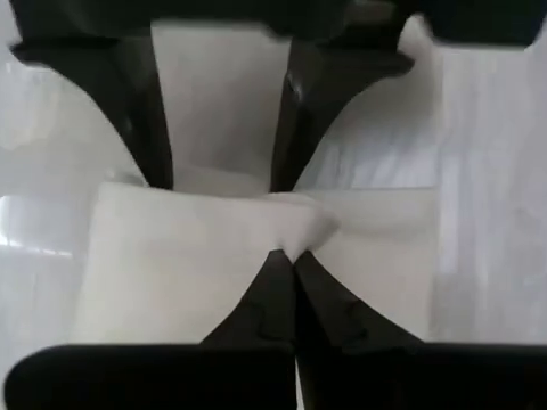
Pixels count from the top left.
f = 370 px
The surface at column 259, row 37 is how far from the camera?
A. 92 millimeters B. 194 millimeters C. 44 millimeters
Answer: B
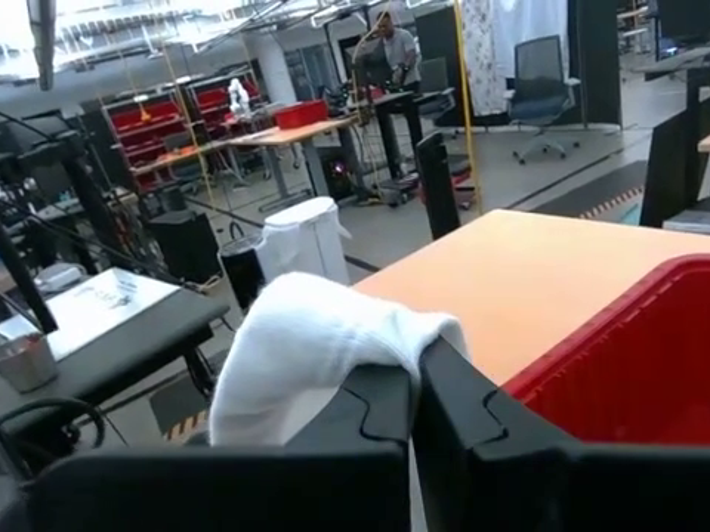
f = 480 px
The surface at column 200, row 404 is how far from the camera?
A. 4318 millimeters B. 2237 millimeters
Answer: B
